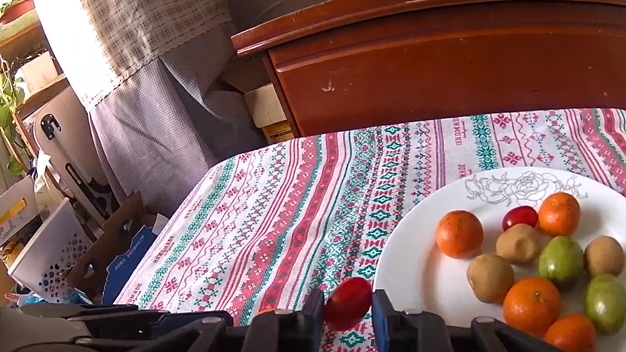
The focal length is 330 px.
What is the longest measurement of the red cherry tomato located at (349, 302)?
26 mm
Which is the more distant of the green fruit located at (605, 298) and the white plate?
the white plate
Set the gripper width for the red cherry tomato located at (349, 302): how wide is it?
17 mm
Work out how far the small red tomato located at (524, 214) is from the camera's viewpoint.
199 mm
